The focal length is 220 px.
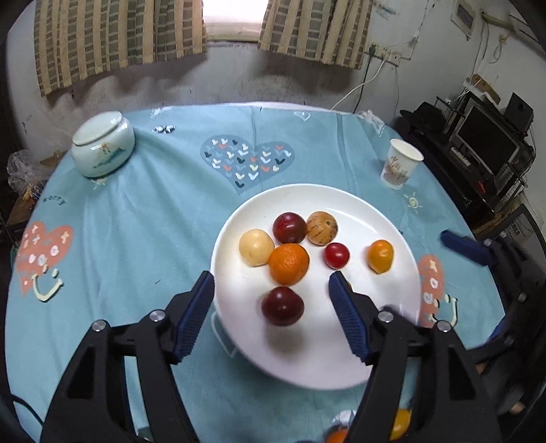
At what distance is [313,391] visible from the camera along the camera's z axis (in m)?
0.166

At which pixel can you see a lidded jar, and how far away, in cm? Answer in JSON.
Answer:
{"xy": [103, 149], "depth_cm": 26.0}

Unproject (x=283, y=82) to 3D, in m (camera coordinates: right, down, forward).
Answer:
(0.051, -0.649, 0.858)

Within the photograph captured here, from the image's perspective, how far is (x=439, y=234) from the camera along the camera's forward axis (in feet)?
1.031

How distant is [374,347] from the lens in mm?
62

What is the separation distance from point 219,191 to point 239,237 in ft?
0.317

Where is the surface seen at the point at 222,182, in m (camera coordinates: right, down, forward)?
(-0.075, -0.058, 0.313)

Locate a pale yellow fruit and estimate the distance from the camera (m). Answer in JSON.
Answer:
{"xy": [256, 247], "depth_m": 0.222}

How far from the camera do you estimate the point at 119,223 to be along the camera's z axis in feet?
0.807

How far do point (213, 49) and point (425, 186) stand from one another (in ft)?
2.986

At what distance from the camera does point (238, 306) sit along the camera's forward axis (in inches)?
7.93

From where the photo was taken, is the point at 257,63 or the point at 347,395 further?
the point at 257,63

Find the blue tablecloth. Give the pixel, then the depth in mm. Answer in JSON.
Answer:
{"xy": [138, 220], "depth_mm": 256}

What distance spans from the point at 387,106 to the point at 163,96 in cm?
120.0

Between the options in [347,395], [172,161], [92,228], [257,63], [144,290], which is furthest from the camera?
[257,63]

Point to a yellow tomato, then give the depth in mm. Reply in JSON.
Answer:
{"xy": [380, 256], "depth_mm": 238}

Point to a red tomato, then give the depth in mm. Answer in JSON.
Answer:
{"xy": [336, 255], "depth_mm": 238}

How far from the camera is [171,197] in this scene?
284 millimetres

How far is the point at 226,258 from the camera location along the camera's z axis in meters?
0.221

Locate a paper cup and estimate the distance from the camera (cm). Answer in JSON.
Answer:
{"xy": [400, 163], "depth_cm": 33.1}

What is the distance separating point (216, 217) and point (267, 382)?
210mm

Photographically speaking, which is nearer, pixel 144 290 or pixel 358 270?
pixel 144 290

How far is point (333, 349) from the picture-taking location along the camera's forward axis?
19.2 centimetres
